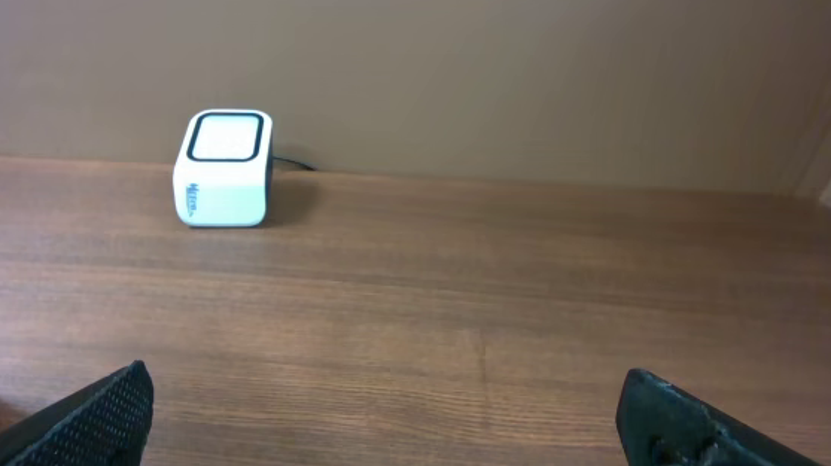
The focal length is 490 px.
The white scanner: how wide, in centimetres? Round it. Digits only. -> 9
